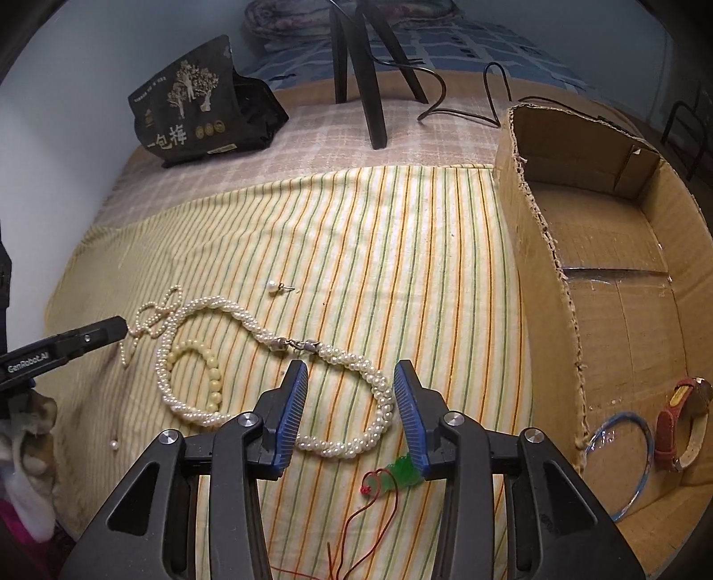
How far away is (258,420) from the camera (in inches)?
2.98

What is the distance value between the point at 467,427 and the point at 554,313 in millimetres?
51

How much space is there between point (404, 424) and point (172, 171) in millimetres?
421

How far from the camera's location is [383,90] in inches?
11.10

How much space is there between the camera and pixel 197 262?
20.3 centimetres

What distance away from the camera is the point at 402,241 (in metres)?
0.167

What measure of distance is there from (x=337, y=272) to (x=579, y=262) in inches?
6.20

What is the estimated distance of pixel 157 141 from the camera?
274 millimetres

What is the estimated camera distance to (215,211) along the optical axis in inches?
8.95

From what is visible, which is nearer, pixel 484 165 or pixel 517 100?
pixel 484 165

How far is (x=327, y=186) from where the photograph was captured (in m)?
0.199

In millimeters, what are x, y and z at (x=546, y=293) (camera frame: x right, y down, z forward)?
(76, -1, 87)

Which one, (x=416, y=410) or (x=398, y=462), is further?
(x=398, y=462)

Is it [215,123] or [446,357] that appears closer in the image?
[446,357]

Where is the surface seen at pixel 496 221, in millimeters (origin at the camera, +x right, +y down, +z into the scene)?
(96, -50, 159)

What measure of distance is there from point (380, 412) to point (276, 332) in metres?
0.076

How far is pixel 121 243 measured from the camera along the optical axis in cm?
25.7

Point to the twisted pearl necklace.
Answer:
[383, 402]
